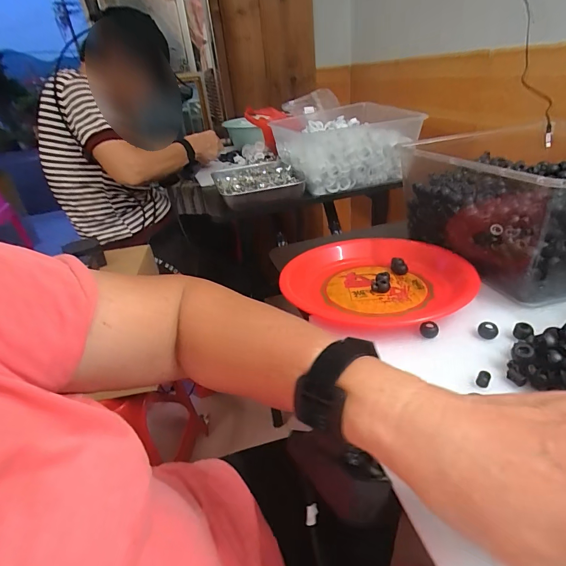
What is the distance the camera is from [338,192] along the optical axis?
844 millimetres

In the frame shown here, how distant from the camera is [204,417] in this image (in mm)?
1224

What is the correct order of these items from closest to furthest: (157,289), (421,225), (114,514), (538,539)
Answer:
(538,539), (114,514), (157,289), (421,225)

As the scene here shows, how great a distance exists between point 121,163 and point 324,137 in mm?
479

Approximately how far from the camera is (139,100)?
95.4cm

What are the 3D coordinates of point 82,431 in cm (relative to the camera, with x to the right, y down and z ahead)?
(-12.3, 9.1, 22.2)

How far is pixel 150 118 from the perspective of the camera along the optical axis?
38.82 inches

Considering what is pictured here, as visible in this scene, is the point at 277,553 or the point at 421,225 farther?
the point at 421,225

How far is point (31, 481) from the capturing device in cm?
18.0

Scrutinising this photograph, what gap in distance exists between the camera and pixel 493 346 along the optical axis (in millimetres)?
356

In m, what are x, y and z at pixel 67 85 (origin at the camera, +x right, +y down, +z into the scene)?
(-0.480, -0.439, 0.805)

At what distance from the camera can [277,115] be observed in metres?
1.03

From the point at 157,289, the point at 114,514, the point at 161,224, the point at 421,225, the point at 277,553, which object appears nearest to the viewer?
the point at 114,514

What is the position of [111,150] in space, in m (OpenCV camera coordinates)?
(-0.388, -0.301, 0.821)

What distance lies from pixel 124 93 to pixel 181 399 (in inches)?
35.49

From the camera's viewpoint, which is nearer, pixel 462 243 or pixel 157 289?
pixel 157 289

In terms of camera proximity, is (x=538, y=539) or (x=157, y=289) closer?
(x=538, y=539)

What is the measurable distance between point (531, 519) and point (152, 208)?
1.04 m

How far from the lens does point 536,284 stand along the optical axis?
1.271 ft

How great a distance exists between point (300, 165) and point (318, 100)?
0.32 metres

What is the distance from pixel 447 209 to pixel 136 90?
0.85 meters

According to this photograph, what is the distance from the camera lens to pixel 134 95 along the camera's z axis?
0.95 metres

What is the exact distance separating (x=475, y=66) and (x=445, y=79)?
102mm
